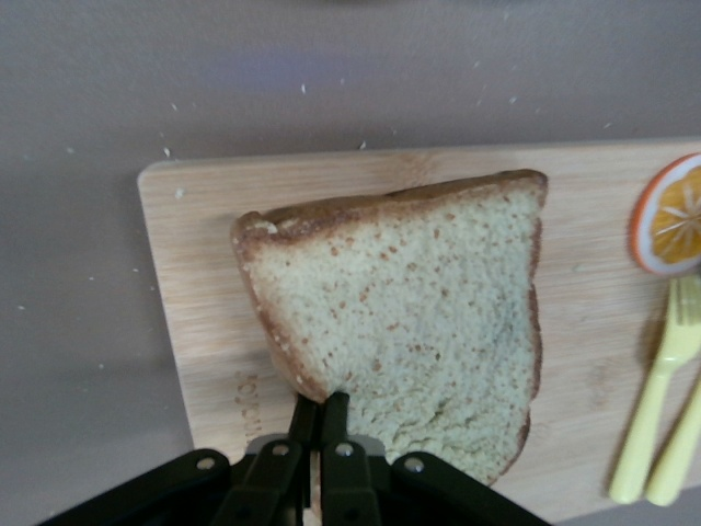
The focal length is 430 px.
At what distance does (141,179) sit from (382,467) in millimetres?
119

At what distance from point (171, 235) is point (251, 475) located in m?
0.087

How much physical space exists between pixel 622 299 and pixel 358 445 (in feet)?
0.537

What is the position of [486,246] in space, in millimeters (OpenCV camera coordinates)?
(50, -7, 157)

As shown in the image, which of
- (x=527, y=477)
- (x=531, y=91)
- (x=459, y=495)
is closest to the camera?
(x=459, y=495)

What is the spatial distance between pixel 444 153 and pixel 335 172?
0.143 ft

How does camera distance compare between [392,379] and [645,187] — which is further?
[645,187]

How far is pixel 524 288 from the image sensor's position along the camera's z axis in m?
0.167

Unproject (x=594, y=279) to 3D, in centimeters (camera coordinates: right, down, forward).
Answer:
(11.5, 0.7, 20.1)

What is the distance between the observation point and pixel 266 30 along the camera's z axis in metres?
0.145

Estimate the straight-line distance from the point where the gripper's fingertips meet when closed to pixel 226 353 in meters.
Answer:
0.048

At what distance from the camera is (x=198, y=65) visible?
14.4cm

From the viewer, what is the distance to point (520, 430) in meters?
0.180

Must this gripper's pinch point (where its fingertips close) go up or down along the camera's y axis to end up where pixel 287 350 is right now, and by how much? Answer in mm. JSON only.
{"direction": "up", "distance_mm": 31}

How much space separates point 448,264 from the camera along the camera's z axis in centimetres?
15.4

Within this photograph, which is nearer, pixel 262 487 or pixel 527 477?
pixel 262 487

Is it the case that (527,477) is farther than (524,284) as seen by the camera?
Yes

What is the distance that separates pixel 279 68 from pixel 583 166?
0.129 m

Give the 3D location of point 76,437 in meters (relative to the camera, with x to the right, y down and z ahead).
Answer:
(-0.123, 0.077, 0.186)

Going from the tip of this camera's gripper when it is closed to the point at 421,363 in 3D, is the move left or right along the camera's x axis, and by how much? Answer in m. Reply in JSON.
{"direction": "right", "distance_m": 0.036}

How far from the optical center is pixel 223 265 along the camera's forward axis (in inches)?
6.24

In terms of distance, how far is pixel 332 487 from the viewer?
98mm

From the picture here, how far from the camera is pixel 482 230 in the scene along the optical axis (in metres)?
0.156

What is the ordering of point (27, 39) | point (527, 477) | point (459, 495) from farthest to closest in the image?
point (527, 477)
point (27, 39)
point (459, 495)

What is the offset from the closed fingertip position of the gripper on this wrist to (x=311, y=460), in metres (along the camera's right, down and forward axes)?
(-0.003, 0.003, -0.028)

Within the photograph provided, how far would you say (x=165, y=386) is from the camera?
0.611 ft

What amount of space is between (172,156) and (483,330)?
13.4 centimetres
